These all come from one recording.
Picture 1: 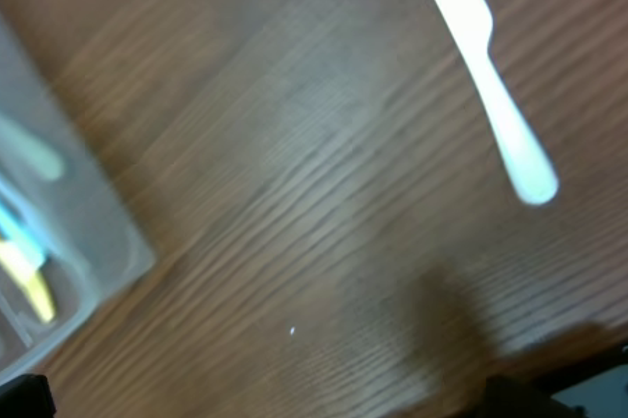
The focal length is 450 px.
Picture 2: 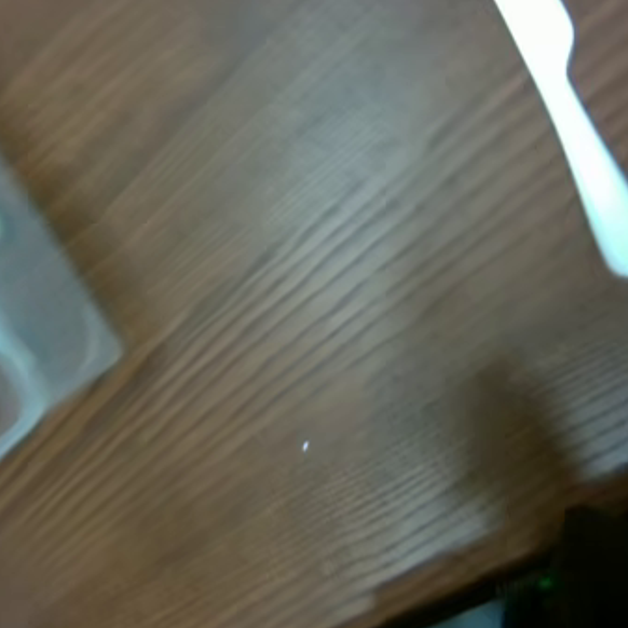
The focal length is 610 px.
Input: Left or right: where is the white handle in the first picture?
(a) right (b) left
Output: a
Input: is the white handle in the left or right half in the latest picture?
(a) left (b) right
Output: b
